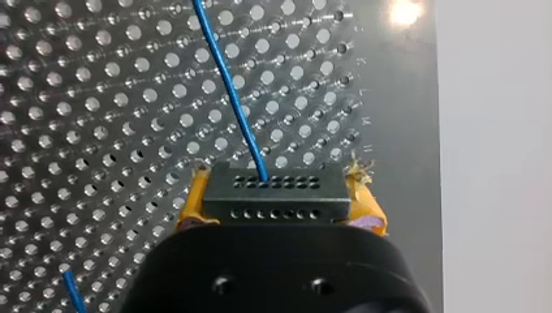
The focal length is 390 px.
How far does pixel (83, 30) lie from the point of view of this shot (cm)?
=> About 25 cm.
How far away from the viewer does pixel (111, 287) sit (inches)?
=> I'd estimate 12 in.
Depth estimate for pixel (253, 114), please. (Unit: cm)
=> 27 cm or so.
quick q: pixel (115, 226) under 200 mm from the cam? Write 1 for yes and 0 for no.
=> 0
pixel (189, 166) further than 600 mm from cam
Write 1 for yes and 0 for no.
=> 0
